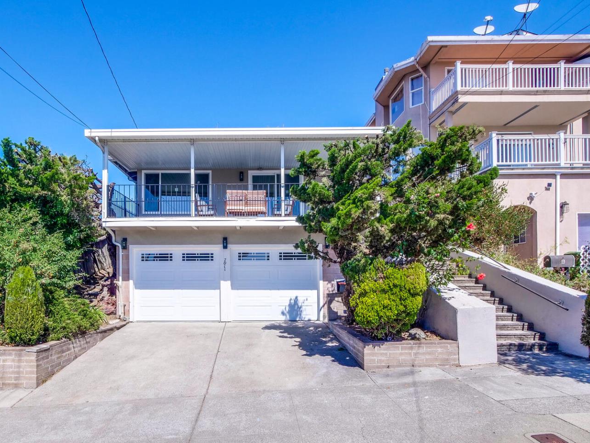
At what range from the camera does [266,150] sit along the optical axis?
10443 millimetres

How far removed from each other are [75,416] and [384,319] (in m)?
4.49

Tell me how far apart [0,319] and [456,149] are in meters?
8.42

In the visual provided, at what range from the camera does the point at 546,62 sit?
13.3 meters

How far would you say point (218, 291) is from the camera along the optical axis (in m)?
9.99

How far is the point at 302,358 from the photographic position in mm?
6754

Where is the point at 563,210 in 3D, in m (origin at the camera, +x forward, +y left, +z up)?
(10.49, -7.66, 0.31)

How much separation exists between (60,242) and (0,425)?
4.02 m

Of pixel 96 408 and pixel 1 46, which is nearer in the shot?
pixel 96 408

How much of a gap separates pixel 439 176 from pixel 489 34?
10.3 m

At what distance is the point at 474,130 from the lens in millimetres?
5992

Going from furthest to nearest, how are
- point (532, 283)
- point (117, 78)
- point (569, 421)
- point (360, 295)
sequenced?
point (117, 78)
point (532, 283)
point (360, 295)
point (569, 421)

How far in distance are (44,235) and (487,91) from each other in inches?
505

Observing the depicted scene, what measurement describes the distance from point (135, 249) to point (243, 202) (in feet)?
10.7

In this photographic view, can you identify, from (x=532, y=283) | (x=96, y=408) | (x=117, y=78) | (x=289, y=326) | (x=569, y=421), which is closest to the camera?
(x=569, y=421)

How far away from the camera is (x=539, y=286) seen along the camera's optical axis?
273 inches

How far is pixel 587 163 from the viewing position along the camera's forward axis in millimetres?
10515

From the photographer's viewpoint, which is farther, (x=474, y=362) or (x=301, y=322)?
(x=301, y=322)

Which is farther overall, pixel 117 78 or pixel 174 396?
pixel 117 78

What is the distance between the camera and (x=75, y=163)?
10.2 meters

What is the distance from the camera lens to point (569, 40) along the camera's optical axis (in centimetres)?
1246

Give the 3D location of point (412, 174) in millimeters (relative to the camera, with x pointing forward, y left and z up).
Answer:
(6259, -2003, 796)

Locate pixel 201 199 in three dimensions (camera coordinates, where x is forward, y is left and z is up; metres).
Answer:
(9.81, 2.49, 0.58)
